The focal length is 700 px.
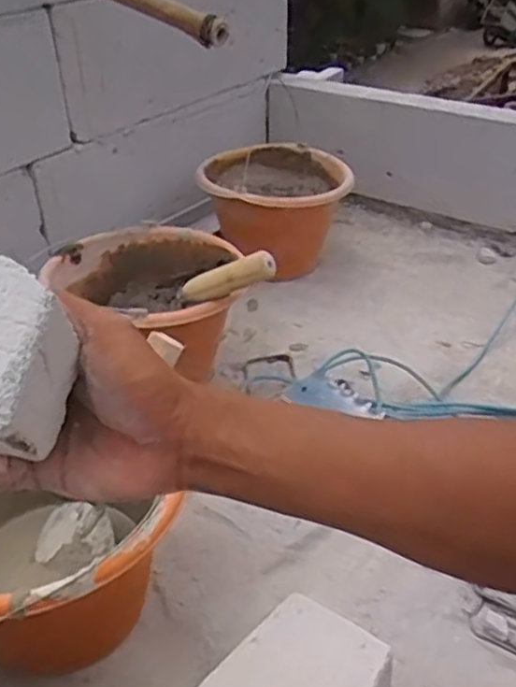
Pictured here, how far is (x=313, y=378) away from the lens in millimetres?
847

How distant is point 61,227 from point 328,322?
436 mm

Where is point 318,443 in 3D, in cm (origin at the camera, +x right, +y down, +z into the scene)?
(2.8, 4.7, 33.2)

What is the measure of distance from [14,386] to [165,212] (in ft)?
3.422

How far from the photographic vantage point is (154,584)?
2.329ft

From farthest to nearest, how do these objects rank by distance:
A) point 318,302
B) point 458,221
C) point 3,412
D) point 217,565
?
point 458,221, point 318,302, point 217,565, point 3,412

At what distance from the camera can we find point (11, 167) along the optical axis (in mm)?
983

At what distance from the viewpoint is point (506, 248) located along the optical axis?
1.259 metres

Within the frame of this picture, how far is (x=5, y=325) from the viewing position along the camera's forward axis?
11.20 inches

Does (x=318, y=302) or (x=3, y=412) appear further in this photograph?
(x=318, y=302)

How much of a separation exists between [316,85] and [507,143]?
395mm

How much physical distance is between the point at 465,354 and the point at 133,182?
2.029 ft

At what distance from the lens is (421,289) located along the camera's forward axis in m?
1.150

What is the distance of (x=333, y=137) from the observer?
54.72 inches

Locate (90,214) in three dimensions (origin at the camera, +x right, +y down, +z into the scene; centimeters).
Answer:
(-26.9, -20.8, 111.9)

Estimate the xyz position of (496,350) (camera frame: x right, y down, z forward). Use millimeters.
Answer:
(346, 10, 1015)

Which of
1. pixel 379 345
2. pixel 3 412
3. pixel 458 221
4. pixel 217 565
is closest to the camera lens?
pixel 3 412

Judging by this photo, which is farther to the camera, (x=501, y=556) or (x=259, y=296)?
(x=259, y=296)

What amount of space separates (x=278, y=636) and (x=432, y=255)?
819 millimetres

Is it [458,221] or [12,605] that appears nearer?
[12,605]

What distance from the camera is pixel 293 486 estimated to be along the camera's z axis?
1.114 ft

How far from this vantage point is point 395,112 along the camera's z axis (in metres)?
1.311

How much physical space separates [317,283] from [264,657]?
721mm
